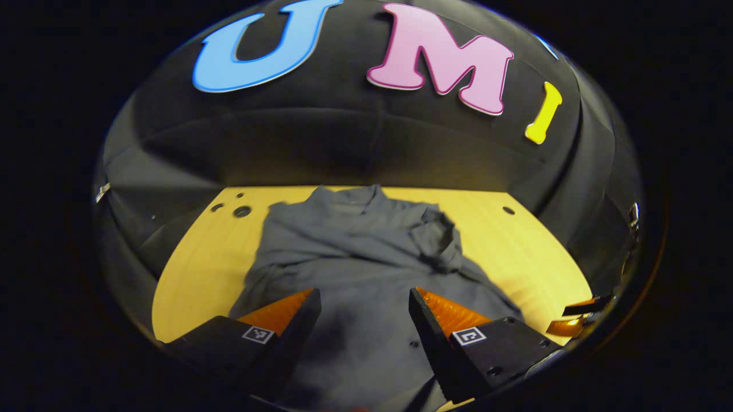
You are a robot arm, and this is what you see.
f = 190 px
**Question:** Is the surface at (262, 216) more in the foreground than the surface at (491, 271)? Answer yes or no.
**Answer:** No.

**Question:** Given 0.5 m, is the surface at (351, 109) nearer the camera than that? Answer yes or no.
**Answer:** Yes.

**Question:** Calculate the distance from the surface at (354, 275) to the surface at (374, 171). (in meters)
**Answer:** Around 0.325 m.

